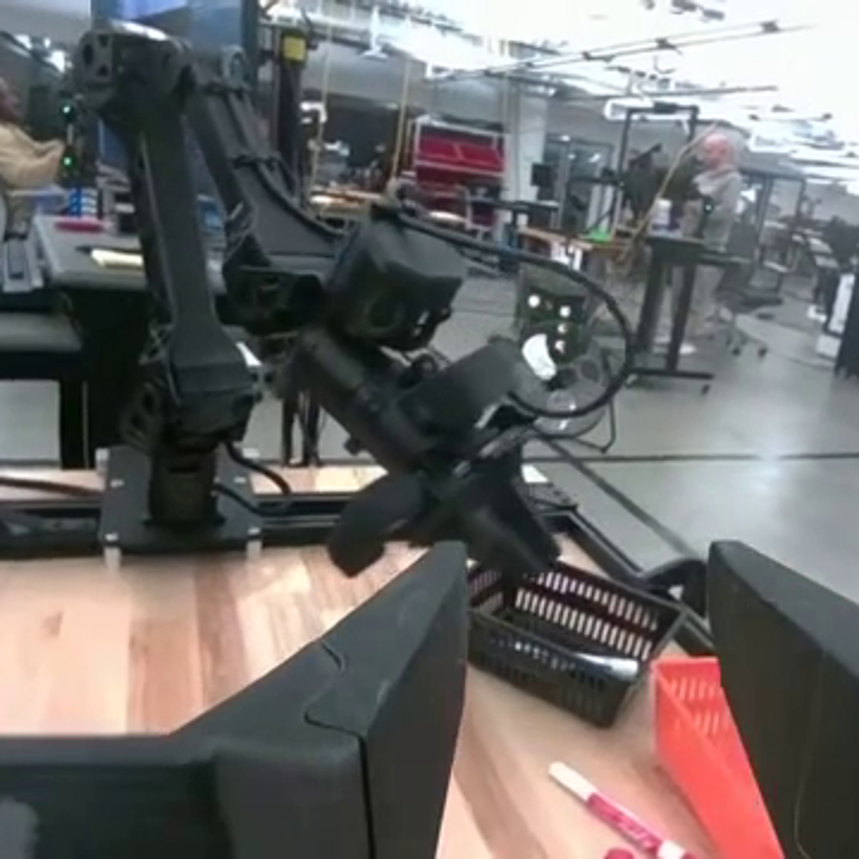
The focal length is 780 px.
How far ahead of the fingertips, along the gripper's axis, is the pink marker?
roughly 232 millimetres
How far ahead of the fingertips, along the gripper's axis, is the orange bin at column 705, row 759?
roughly 241 millimetres
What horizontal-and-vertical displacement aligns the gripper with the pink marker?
48 millimetres right, 299 millimetres down
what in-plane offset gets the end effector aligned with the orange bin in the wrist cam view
95 millimetres right, 264 millimetres down
